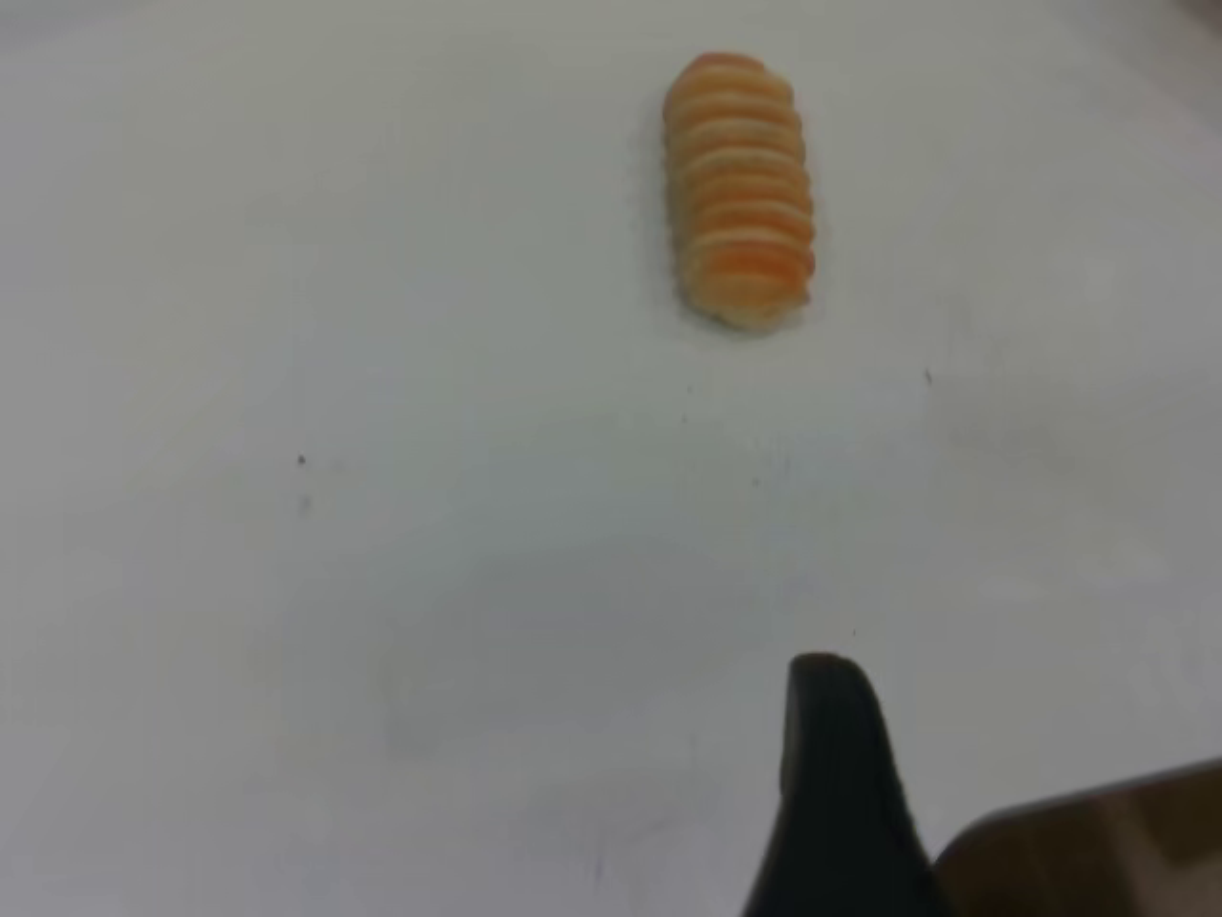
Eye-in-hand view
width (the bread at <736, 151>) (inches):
2.4
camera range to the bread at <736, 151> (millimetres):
516
